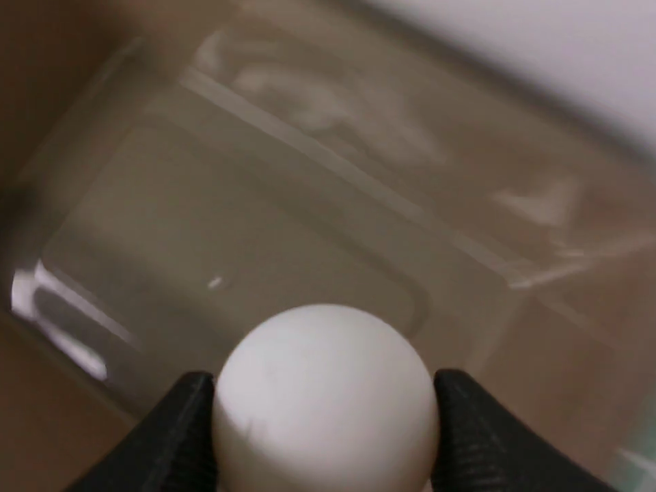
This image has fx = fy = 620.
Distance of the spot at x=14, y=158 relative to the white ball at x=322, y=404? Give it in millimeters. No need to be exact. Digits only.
267
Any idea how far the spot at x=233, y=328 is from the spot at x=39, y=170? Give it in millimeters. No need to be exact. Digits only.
129
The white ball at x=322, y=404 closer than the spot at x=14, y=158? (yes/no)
Yes.
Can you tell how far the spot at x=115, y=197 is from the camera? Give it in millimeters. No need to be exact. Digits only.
303
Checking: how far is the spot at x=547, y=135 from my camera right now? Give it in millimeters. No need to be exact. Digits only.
220
